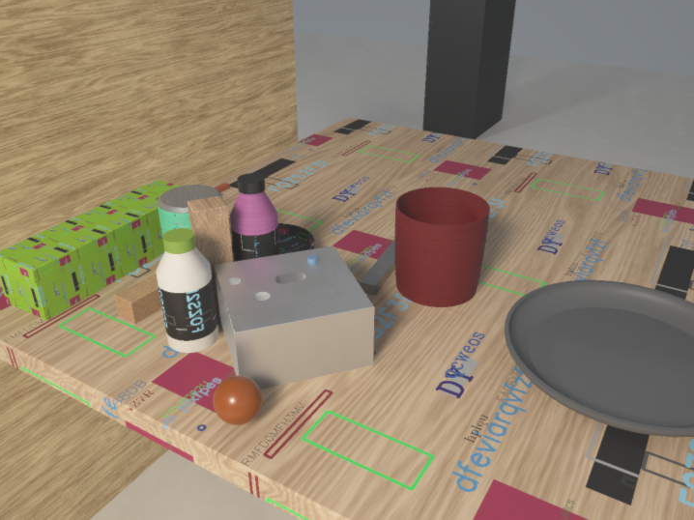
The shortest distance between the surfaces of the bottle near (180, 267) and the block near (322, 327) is 6mm.
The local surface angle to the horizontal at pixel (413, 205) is 90°.
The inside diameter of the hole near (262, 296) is 16mm.
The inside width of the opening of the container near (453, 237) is 103mm.
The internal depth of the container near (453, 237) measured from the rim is 100mm.
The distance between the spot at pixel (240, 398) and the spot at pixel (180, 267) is 150mm.
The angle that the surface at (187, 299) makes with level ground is 90°.
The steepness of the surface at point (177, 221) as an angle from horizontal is 90°.
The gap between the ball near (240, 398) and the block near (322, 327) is 12mm.
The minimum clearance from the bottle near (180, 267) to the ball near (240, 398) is 92mm.
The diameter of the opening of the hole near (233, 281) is 14mm.
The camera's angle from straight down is 61°.
